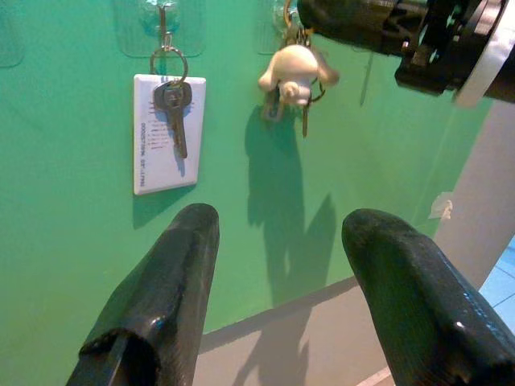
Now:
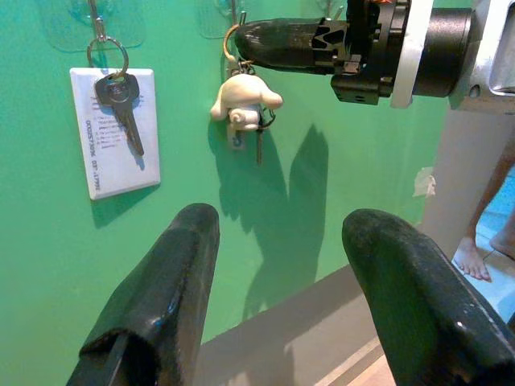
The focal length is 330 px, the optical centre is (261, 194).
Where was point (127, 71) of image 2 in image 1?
[185, 80]
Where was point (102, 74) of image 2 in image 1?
[162, 81]
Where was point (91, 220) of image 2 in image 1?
[131, 214]
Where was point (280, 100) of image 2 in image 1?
moved
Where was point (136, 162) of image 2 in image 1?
[178, 164]
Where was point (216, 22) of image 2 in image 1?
[270, 40]
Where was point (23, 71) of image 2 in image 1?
[93, 74]
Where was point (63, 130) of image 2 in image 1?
[118, 129]
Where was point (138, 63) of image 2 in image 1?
[195, 72]
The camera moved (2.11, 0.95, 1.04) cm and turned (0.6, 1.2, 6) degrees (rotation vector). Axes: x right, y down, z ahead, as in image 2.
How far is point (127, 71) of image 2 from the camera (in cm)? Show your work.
Same point in image 1: (185, 80)
Lens distortion: small
With the camera's turn undone = (185, 80) rotated by (-0.6, -1.2, -6) degrees = (167, 92)
Disparity in x = 167 − 127 = 40 px
Pixels from centre = 167 − 261 = -94 px
Depth = (focal length × move right − pixels from centre × move ahead) / disparity = (330 × 2.11 − (-94) × 1.04) / 40 = (696.3 − (-97.76)) / 40 = 794.06 / 40 = 19.9 cm
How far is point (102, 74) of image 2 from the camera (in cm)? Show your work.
Same point in image 1: (162, 81)
Lens distortion: small
With the camera's turn undone = (162, 81) rotated by (-0.6, -1.2, -6) degrees = (144, 95)
Disparity in x = 144 − 102 = 42 px
Pixels from centre = 144 − 261 = -117 px
Depth = (focal length × move right − pixels from centre × move ahead) / disparity = (330 × 2.11 − (-117) × 1.04) / 42 = (696.3 − (-121.68)) / 42 = 817.98 / 42 = 19.5 cm
